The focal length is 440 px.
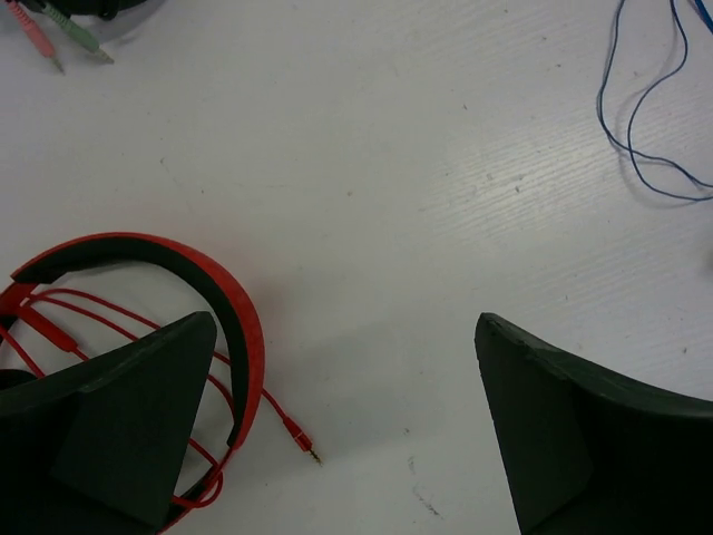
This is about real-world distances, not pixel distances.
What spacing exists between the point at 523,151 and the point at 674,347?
14.6 centimetres

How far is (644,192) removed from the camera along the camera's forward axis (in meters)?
0.25

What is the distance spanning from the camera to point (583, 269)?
0.841 feet

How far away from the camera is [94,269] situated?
28.3cm

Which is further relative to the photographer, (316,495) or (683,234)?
(316,495)

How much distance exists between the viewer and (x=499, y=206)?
0.26 metres

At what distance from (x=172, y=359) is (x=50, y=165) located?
0.25 metres

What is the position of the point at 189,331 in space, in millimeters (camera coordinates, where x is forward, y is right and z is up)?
(131, -51, -17)

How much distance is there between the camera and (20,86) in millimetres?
285

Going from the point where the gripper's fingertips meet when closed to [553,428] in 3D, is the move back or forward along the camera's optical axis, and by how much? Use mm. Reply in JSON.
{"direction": "back", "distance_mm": 60}

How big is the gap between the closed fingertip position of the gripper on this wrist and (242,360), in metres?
0.11

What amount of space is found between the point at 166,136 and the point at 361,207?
134mm

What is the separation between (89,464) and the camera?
0.273 feet

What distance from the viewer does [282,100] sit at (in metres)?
0.27

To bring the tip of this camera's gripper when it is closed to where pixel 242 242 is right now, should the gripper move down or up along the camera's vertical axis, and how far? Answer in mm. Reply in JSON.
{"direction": "up", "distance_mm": 36}

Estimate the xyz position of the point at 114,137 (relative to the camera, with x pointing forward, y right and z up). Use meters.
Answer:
(0.281, -0.160, 0.089)

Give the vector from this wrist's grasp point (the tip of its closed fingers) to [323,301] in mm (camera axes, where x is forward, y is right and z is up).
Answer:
(124, -17, -1)

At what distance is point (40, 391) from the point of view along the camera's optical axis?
81 mm

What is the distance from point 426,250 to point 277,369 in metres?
0.12

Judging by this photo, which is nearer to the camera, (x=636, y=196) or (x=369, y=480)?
(x=636, y=196)

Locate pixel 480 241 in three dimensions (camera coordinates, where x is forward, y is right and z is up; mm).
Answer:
(261, 73, 19)

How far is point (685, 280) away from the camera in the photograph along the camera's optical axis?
25.1 cm

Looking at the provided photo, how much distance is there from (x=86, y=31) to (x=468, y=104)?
23.2cm

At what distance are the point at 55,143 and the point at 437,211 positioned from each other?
255mm
